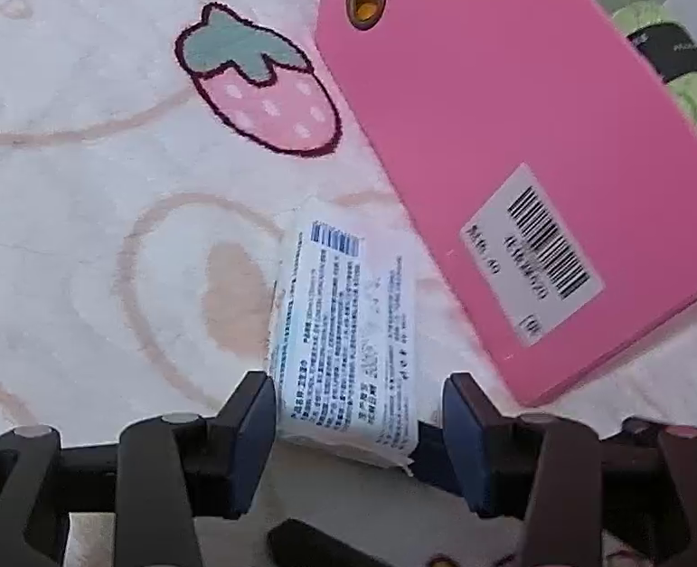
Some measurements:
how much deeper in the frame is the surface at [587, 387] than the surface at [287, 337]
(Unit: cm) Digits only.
8.3
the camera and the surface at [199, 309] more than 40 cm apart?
No
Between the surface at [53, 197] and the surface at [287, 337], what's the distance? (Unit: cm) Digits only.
8.0
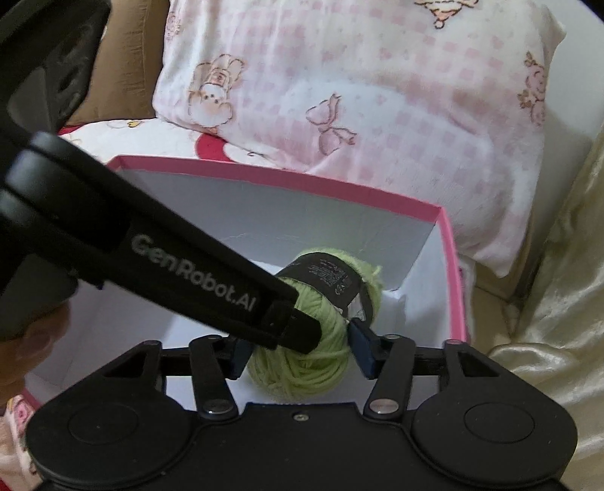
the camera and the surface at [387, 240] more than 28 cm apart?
No
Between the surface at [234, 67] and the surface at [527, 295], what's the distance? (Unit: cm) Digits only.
70.2
